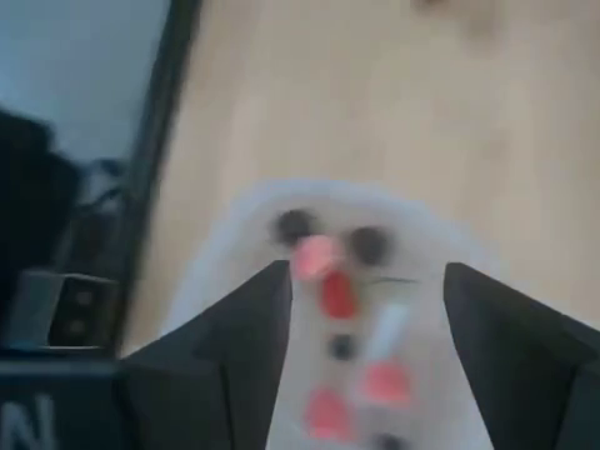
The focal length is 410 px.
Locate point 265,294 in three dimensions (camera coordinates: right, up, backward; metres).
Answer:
(-0.007, -0.015, -0.086)

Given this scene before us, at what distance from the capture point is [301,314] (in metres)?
0.246

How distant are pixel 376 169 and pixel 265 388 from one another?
0.645 feet

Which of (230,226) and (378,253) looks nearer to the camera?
(378,253)

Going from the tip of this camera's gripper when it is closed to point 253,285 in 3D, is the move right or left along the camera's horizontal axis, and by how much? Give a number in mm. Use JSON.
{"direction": "left", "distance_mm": 29}

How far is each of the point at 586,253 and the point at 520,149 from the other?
71mm

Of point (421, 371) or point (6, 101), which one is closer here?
point (421, 371)

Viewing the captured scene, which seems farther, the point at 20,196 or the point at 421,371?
the point at 20,196

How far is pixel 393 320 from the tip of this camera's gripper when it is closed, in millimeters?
134

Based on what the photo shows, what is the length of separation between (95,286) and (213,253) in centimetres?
7.2

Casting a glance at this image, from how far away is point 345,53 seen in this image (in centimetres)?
28.5

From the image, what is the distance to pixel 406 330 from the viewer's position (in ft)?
0.751

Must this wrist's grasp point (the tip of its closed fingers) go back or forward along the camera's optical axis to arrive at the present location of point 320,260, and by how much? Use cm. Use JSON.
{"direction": "forward", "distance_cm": 10.9}

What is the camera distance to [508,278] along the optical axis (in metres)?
0.222

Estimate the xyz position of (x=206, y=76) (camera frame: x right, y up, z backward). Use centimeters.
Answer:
(-7.0, 11.2, -31.0)

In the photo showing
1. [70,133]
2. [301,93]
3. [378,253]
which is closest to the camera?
[378,253]

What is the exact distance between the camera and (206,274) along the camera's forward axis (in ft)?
0.882

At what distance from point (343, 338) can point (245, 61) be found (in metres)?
0.210

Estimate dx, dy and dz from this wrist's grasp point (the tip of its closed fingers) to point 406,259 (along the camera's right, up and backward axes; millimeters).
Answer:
(46, -2, -131)

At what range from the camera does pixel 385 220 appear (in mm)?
248

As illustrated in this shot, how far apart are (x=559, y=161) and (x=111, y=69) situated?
13.08 inches

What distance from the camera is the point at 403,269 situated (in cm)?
23.8

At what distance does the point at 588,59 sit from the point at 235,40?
24.4 centimetres

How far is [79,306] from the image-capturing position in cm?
24.4

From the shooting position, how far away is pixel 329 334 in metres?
0.239

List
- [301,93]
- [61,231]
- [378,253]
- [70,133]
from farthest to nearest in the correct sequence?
[70,133] → [301,93] → [61,231] → [378,253]

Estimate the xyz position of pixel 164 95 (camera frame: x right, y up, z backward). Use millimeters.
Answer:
(-101, 97, -311)
